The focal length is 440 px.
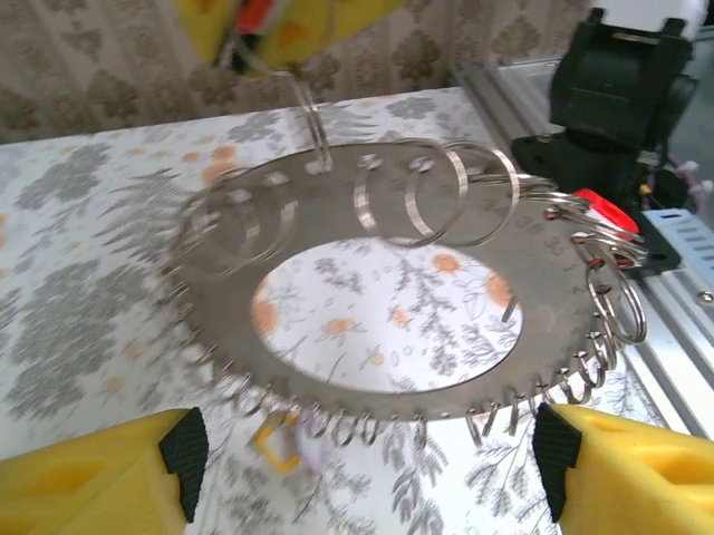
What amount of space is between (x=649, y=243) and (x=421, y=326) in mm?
201

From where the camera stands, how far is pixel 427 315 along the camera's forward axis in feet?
1.067

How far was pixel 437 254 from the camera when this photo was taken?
0.368 meters

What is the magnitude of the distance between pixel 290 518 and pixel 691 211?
0.407 m

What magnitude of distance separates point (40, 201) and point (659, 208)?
628mm

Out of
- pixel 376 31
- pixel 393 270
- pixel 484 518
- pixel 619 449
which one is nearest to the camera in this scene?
pixel 619 449

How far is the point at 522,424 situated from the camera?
26.5 centimetres

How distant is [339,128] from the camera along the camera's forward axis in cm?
52.1

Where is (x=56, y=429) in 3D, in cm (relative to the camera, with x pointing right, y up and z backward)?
(-20.2, -10.7, -28.6)

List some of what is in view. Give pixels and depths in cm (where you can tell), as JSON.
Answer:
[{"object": "flowered table", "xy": [89, 223], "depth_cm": 43.5}, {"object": "red tag", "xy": [607, 213]}, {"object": "keyring", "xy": [213, 295]}, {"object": "yellow tag", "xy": [279, 440], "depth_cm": 27.0}]

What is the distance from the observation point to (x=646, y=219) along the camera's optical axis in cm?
36.9

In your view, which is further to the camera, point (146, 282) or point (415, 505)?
point (146, 282)

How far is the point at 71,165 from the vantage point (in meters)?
0.514

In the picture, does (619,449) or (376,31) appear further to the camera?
(376,31)

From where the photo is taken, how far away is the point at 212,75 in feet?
1.917

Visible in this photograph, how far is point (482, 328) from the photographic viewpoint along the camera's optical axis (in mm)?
314

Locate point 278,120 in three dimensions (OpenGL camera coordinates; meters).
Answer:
(-0.104, 0.186, -0.546)

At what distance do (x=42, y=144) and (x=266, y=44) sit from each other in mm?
626
